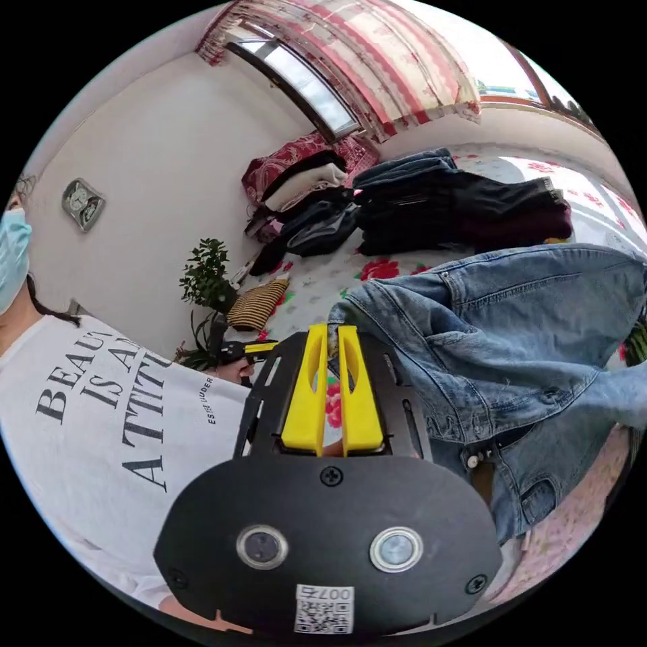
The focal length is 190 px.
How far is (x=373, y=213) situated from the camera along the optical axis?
496 millimetres

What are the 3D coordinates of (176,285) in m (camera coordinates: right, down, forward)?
(-1.024, -0.309, 1.066)

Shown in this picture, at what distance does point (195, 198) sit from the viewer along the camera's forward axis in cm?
95.0

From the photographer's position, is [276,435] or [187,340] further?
[187,340]

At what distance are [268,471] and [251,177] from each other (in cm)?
161.4

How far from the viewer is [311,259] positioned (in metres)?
0.863

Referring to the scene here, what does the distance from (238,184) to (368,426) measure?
1.681 meters

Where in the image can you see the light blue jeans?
(513, 343)

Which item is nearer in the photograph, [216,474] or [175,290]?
[216,474]

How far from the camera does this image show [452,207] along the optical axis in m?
0.325

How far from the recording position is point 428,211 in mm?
383

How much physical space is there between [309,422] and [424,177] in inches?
23.24

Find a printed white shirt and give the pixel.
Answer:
[94, 430]

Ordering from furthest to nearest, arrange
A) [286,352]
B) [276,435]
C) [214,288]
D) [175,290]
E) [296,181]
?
1. [175,290]
2. [214,288]
3. [296,181]
4. [286,352]
5. [276,435]

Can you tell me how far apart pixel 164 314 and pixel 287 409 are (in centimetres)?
147.9

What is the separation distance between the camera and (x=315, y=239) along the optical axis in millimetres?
736

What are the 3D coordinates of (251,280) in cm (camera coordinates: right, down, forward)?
(-49.5, -33.5, 121.8)

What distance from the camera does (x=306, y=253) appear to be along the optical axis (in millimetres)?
866

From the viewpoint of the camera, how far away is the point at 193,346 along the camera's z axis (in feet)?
4.117
